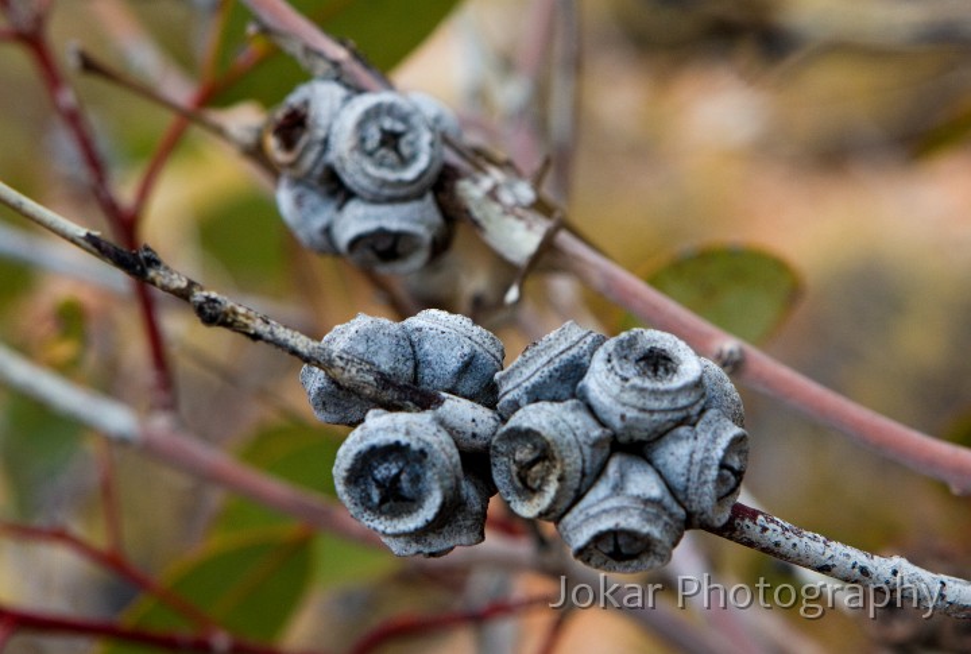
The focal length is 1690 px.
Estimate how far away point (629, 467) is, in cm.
14.2
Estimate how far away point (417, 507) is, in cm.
14.1
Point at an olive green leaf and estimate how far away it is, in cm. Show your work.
Position in the image: (732, 289)
Endpoints: (649, 275), (795, 302)
Span in the image = √((795 - 649)² + (302 - 275)²) = 148 px
Physical span ≈ 1.9 cm
Depth = focal length × physical span / span in the image = 1690 × 1.9 / 148 = 21.7 cm
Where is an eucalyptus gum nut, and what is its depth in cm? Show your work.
Position in the image: (399, 472)
Endpoints: (337, 457), (464, 491)
Span in the image = √((464 - 337)² + (491 - 457)²) = 131 px
Physical span ≈ 1.1 cm
Depth = focal length × physical span / span in the image = 1690 × 1.1 / 131 = 14.2 cm
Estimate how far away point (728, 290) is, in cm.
22.1
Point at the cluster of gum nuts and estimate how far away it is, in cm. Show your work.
Position in the image: (536, 440)
Endpoints: (317, 415), (746, 456)
Span in the image = √((746 - 317)² + (456 - 415)²) = 431 px
Physical span ≈ 3.6 cm
Depth = focal length × physical span / span in the image = 1690 × 3.6 / 431 = 14.1 cm
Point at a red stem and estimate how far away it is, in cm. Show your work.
Position in the image: (104, 197)
Endpoints: (7, 7), (173, 403)
Span in the image = √((173 - 7)² + (403 - 7)²) = 429 px
Physical span ≈ 5.7 cm
Depth = focal length × physical span / span in the image = 1690 × 5.7 / 429 = 22.5 cm
